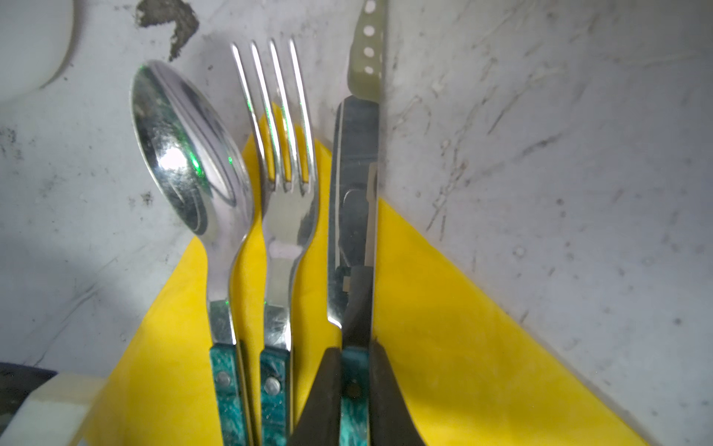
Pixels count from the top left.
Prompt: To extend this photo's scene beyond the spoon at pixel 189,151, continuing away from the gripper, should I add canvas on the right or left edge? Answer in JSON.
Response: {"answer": "left"}

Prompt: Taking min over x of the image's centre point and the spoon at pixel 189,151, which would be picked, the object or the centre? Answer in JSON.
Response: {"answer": "the object"}

